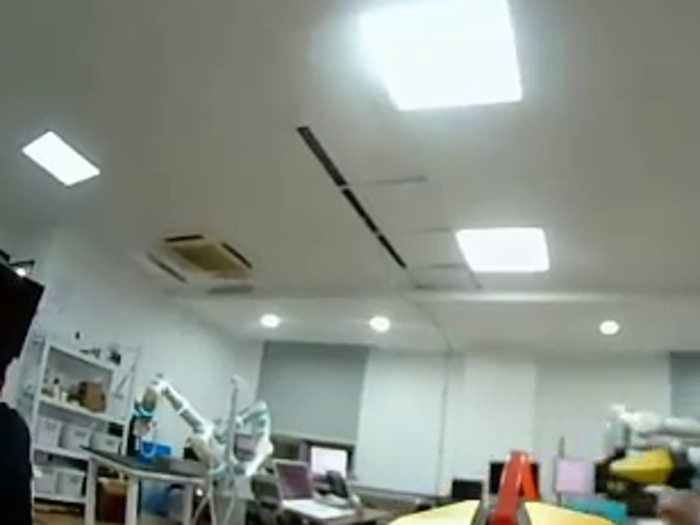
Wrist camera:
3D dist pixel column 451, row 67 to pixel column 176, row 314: 14.9 feet
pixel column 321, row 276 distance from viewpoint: 14.3 feet
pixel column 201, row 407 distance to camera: 18.0 feet
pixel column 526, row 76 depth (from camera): 6.2 feet
